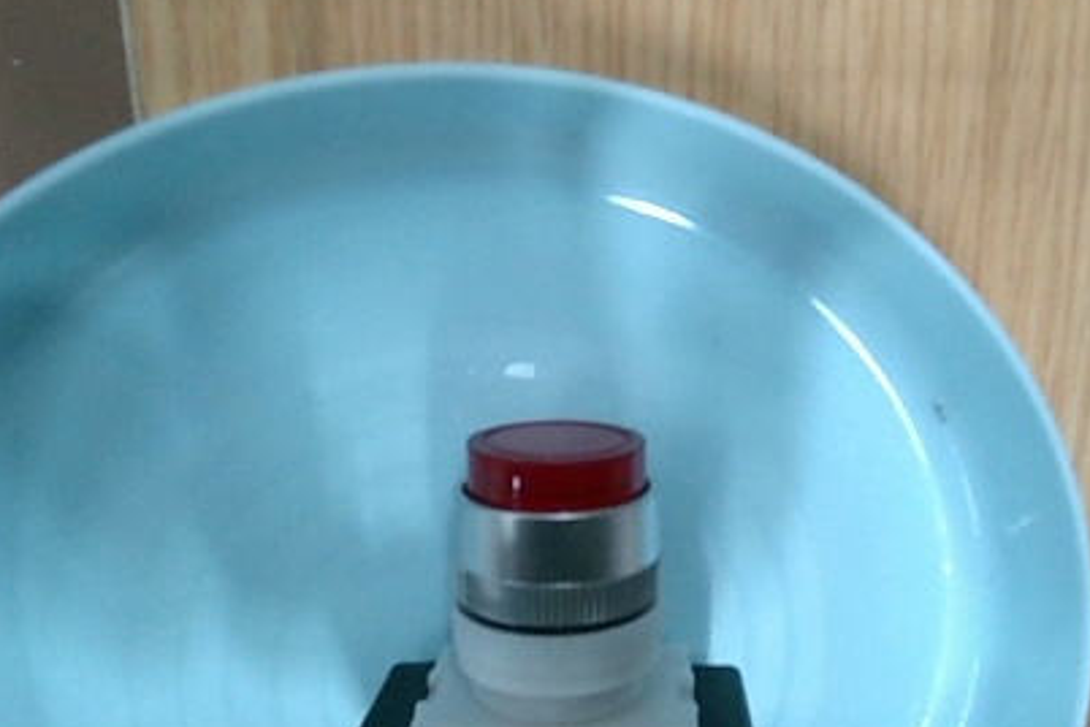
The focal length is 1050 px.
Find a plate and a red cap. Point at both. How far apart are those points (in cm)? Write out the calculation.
Plate: at (107, 514), depth ≈ 15.4 cm
Red cap: at (540, 467), depth ≈ 13.0 cm
Offset across the image ≈ 6.7 cm
Depth offset = 15.4 - 13.0 = 2.4 cm
Distance = sqrt(offset across the image^2 + depth offset^2) = sqrt(6.7^2 + 2.4^2) = 7.1 cm
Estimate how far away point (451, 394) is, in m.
0.153
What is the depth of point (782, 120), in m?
0.148
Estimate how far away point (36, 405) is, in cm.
14.7
